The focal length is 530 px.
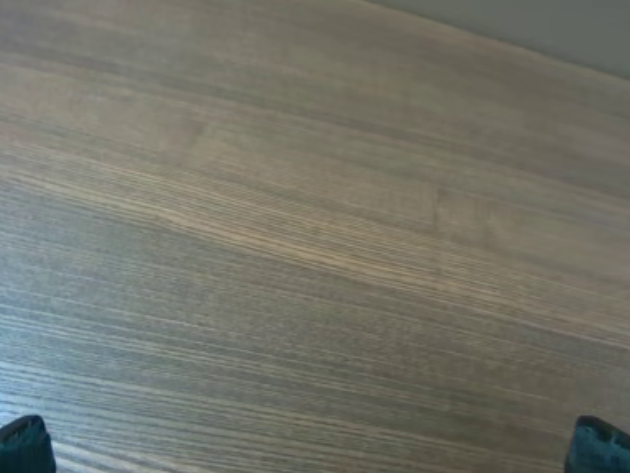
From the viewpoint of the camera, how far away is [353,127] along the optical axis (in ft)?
1.31

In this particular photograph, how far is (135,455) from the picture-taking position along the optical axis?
207 millimetres

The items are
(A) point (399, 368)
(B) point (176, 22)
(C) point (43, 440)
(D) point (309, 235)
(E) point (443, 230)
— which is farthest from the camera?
(B) point (176, 22)

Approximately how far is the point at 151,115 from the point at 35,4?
0.16 m

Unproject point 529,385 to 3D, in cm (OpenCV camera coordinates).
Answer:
(11.2, 7.8, 27.4)

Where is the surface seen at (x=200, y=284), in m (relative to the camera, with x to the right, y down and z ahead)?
(-0.058, 0.025, 0.270)

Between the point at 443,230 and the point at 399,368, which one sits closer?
the point at 399,368

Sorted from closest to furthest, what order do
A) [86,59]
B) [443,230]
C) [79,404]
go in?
[79,404]
[443,230]
[86,59]

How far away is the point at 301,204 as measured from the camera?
32.8 centimetres

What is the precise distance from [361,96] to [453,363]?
0.24 meters

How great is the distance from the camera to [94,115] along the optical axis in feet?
1.12

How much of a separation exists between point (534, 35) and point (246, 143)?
0.38 m

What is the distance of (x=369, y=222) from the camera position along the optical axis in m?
0.33

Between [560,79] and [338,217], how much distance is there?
0.35m

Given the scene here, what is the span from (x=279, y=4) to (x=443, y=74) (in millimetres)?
170

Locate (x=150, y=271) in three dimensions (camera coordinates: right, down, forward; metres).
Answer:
(-0.083, 0.018, 0.269)

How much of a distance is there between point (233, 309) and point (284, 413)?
5.9 cm

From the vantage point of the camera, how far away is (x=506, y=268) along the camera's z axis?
1.089 feet

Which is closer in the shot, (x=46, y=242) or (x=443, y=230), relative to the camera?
(x=46, y=242)

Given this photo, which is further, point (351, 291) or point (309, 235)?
point (309, 235)

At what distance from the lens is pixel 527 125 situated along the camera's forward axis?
1.516 feet

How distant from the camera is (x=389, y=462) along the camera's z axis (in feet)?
0.75

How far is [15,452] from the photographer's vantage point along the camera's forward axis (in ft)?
0.27
